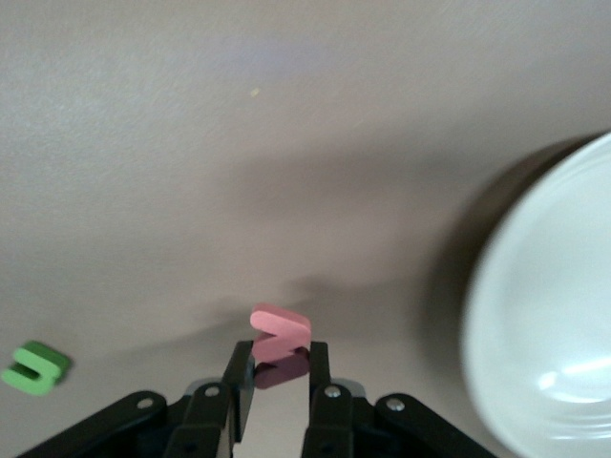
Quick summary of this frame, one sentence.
A black gripper has a pink character-shaped piece between its fingers over a pale surface, with a green character-shaped piece at left and part of a round white dish at right.
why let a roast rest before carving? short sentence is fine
Resting helps the meat keep more of its juices when it's cut.
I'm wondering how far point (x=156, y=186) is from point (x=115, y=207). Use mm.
23
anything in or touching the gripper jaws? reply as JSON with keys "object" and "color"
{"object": "character-shaped piece", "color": "pink"}
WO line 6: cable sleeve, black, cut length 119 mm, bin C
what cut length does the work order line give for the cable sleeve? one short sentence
The cut length is 119 mm.
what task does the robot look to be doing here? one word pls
Grasping
